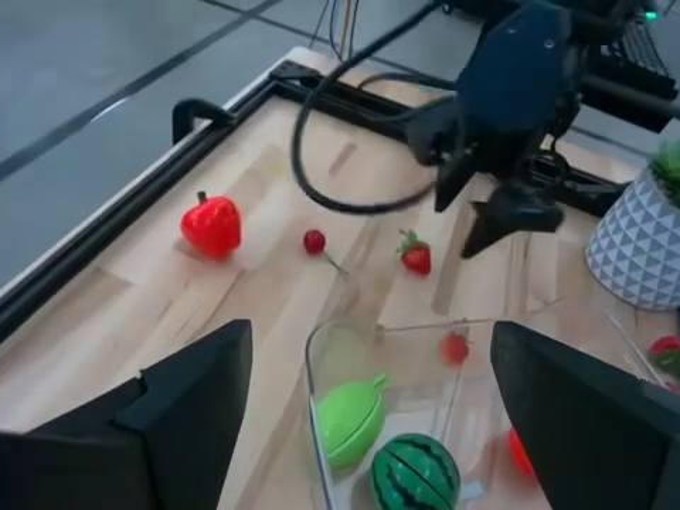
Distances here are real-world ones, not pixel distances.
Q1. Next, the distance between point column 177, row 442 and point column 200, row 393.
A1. About 0.9 centimetres.

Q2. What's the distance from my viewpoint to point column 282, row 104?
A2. Depth: 68.5 centimetres.

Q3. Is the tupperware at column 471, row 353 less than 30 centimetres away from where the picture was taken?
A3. No

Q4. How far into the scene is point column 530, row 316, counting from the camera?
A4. That's 49.4 centimetres.

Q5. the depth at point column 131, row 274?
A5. Close to 43.2 centimetres.

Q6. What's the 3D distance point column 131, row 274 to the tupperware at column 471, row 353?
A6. I'd say 33.6 centimetres.

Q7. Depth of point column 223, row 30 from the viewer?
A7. Maybe 269.6 centimetres.

